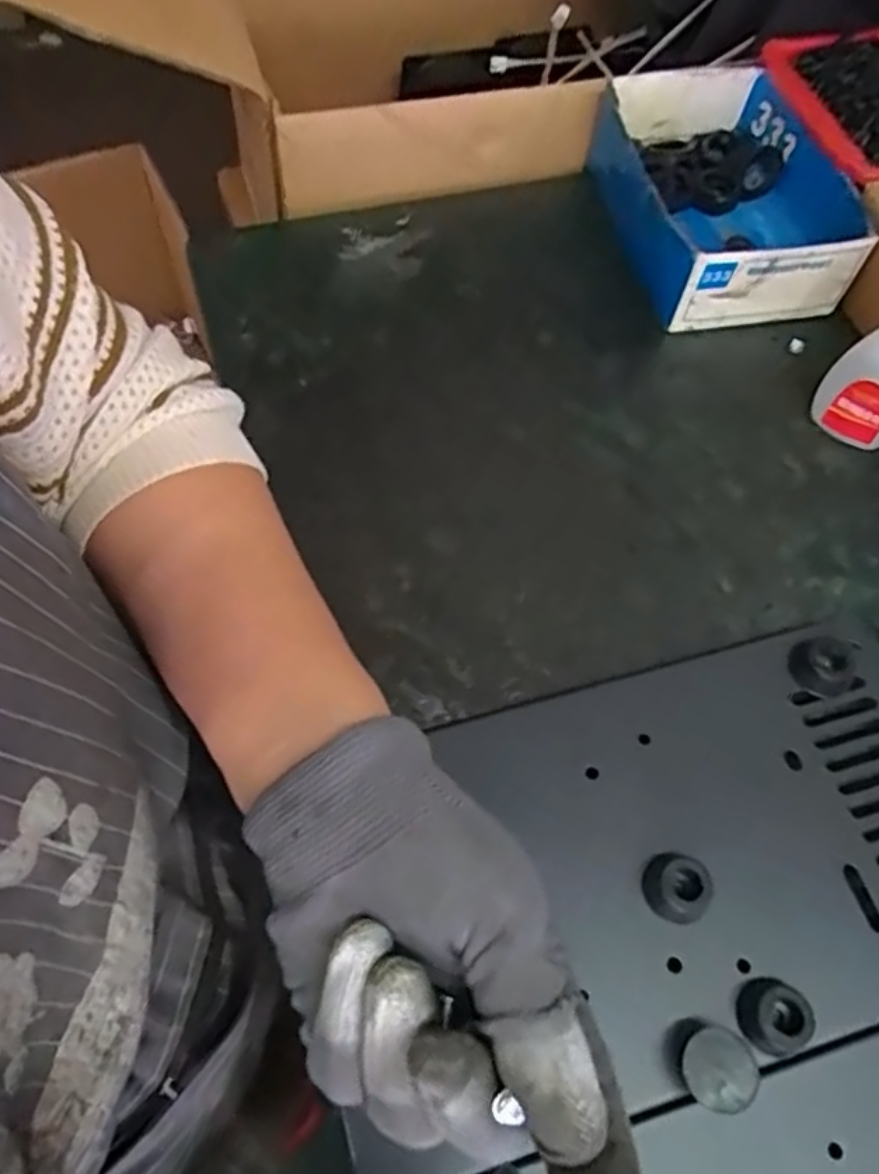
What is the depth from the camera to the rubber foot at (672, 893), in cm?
29.8
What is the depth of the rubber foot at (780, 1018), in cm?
27.8
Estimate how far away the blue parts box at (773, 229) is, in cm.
47.1
